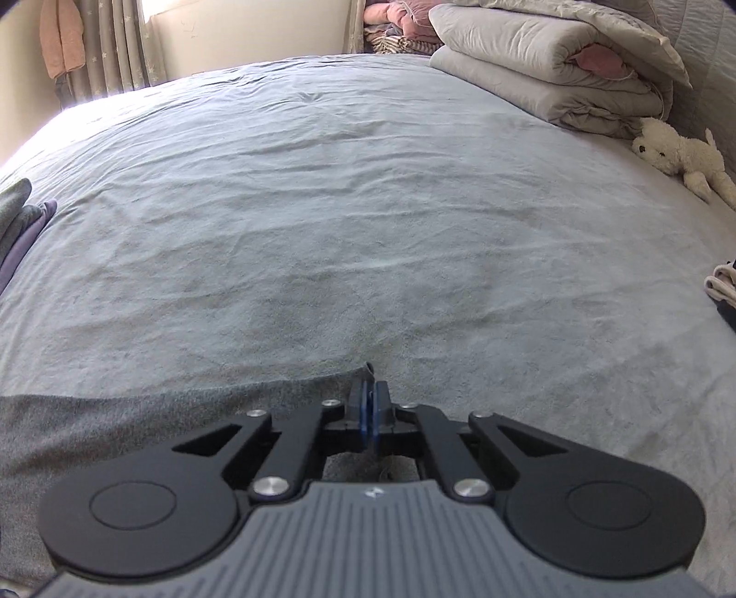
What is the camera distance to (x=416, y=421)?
0.325ft

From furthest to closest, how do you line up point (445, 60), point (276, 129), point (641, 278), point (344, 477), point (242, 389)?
1. point (445, 60)
2. point (276, 129)
3. point (641, 278)
4. point (242, 389)
5. point (344, 477)

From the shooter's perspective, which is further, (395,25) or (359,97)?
(395,25)

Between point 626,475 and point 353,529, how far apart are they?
53mm

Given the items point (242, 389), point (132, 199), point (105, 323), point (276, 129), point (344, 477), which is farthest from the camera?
point (276, 129)

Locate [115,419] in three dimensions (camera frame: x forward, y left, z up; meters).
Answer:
(0.140, 0.140, -0.062)

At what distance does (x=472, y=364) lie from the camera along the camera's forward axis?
0.179 metres

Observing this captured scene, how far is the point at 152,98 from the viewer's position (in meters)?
0.720

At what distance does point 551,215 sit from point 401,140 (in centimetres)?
20.6

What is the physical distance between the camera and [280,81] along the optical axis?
67.0 centimetres

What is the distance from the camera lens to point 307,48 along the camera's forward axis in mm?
1704

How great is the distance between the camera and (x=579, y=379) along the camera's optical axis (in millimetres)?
172

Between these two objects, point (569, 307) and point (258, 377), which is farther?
point (569, 307)

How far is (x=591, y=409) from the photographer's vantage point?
15.8cm

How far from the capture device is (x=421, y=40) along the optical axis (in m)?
1.289

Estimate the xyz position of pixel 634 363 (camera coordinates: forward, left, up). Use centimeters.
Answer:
(17.9, -17.8, -3.9)

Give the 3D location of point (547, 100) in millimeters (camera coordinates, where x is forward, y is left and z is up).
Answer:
(524, -351, 407)

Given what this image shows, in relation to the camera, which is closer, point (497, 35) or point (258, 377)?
point (258, 377)

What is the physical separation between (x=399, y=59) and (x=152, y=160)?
0.969m

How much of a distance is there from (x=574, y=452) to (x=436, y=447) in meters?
0.033

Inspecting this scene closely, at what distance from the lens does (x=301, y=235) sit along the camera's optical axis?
9.82 inches

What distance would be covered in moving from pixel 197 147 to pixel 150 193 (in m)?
0.123

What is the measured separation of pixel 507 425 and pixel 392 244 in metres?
0.180
